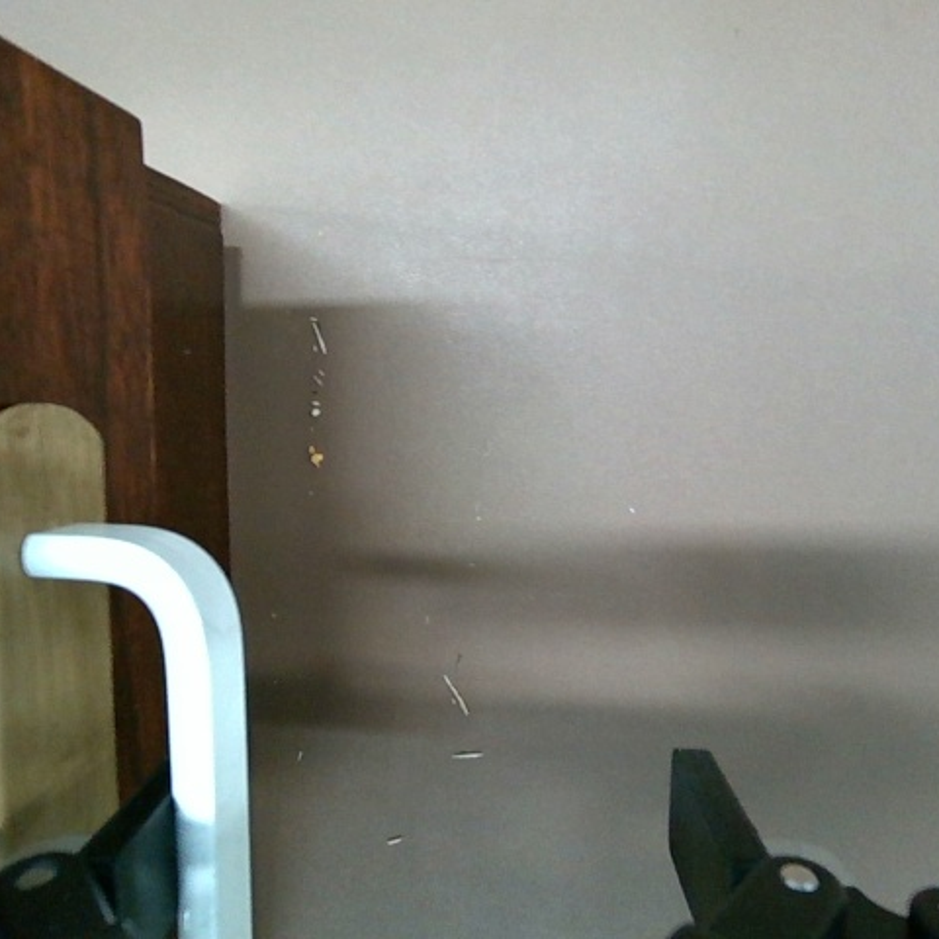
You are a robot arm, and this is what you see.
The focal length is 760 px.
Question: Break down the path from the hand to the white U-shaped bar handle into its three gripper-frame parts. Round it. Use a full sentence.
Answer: For the jaws to reach the white U-shaped bar handle, they need to travel 2in left, 2in up and 2in back.

